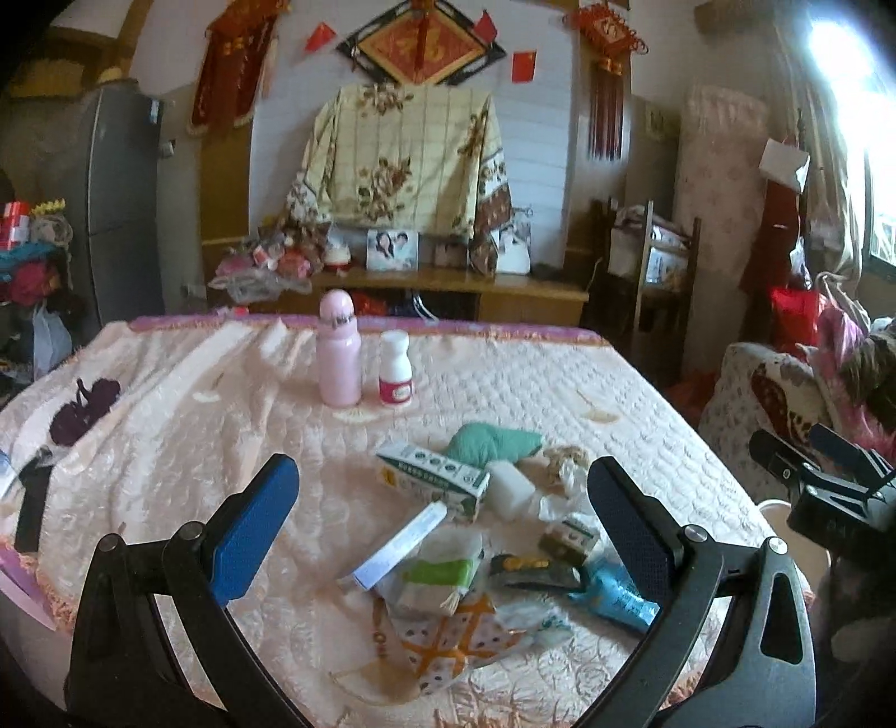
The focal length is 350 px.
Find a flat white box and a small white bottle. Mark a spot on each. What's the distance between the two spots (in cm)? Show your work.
Flat white box: pixel (401, 546), depth ≈ 25.6 cm
Small white bottle: pixel (395, 367), depth ≈ 49.2 cm
Gap across the image ≈ 15.1 cm
Depth gap = 49.2 - 25.6 = 23.6 cm
Straight-line distance = √(gap across the image² + depth gap²) = √(15.1² + 23.6²) = 28.0 cm
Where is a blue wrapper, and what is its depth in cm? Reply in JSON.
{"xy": [614, 597], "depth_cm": 22.4}
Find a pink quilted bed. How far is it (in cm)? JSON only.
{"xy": [560, 392], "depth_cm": 59.1}
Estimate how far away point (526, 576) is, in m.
0.247
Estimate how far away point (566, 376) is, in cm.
65.3
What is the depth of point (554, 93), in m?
1.379
